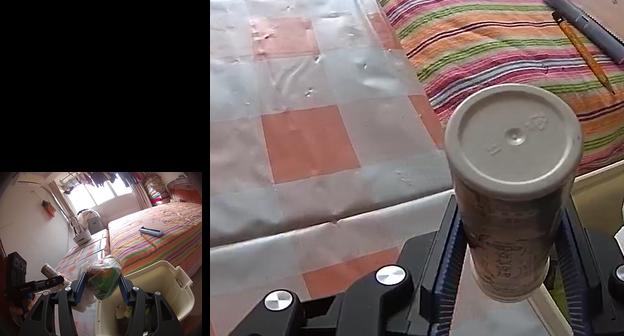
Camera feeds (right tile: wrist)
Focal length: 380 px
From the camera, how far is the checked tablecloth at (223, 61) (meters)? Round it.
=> Its depth is about 0.26 m.
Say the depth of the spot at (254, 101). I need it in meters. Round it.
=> Its depth is about 0.24 m.
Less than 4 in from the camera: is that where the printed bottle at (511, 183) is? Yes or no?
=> Yes
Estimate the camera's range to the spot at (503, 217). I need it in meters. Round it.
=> I'd say 0.08 m.
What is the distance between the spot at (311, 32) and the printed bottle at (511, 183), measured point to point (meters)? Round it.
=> Looks like 0.28 m.
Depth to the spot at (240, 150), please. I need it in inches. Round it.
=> I'd say 9 in.
